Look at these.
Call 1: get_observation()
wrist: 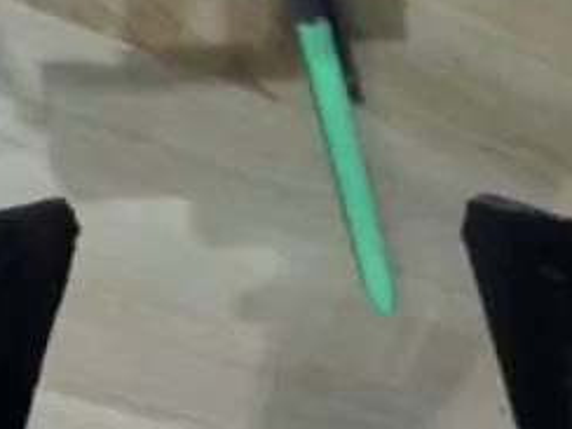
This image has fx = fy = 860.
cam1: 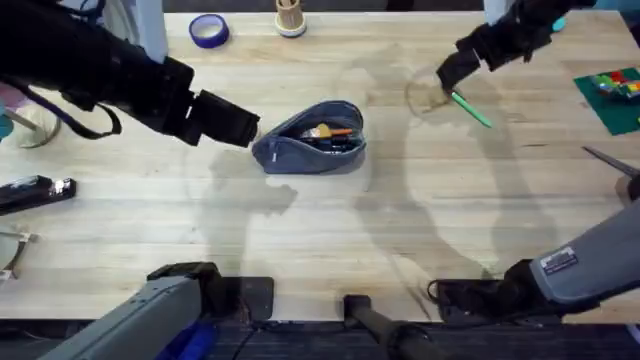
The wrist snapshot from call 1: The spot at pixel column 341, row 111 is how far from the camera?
10.8 inches.
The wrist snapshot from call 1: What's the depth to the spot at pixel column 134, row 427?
13.2 inches.
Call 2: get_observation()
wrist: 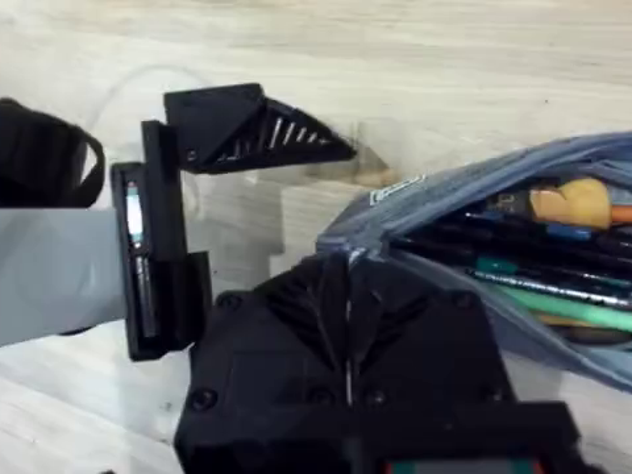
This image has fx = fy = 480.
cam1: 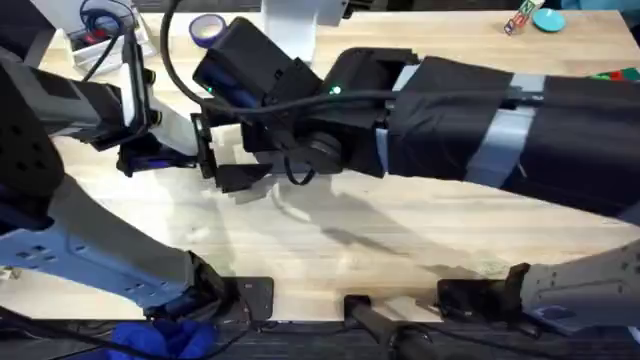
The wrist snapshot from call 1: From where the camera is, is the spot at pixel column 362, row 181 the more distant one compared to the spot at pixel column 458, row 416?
No.
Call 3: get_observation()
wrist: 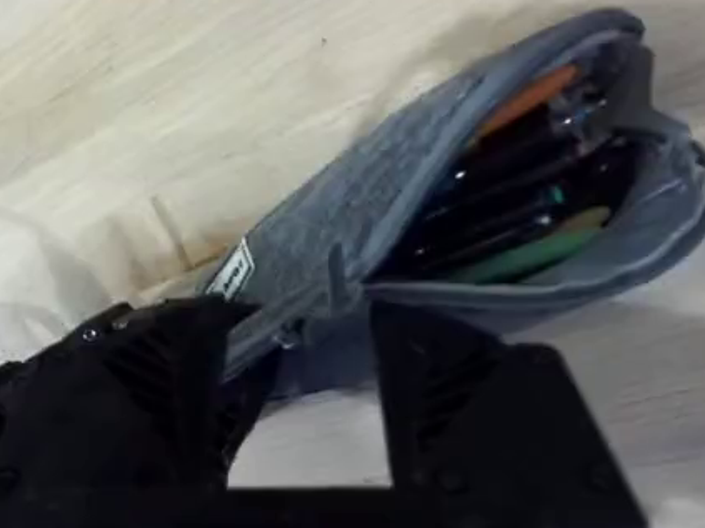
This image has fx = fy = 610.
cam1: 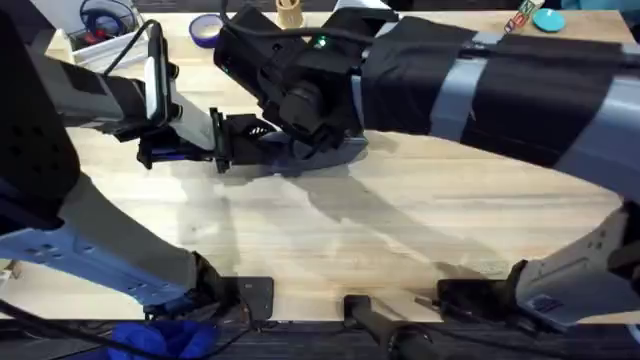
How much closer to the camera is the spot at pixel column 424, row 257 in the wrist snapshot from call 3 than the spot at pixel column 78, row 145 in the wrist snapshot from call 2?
1.7 inches.
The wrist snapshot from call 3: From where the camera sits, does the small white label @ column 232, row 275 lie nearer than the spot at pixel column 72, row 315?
Yes.
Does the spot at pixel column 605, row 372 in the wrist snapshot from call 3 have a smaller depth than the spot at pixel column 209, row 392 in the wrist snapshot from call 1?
Yes.
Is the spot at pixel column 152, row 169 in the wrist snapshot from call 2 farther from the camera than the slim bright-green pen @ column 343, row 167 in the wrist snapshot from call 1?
No.
